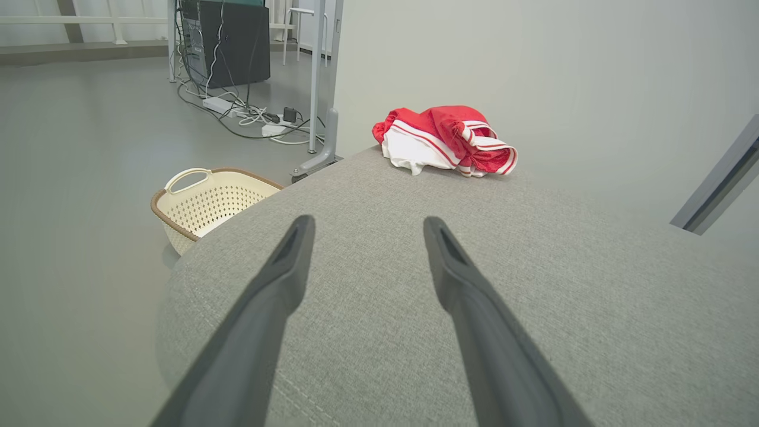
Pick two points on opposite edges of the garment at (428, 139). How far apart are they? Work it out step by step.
Physical size ≈ 20.3 cm
Endpoints: (375, 138), (504, 142)
Size in the image = sqrt((504 - 375)^2 + (142 - 138)^2) = 129 px
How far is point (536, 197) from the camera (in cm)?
39.8
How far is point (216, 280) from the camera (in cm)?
23.9
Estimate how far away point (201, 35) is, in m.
1.68
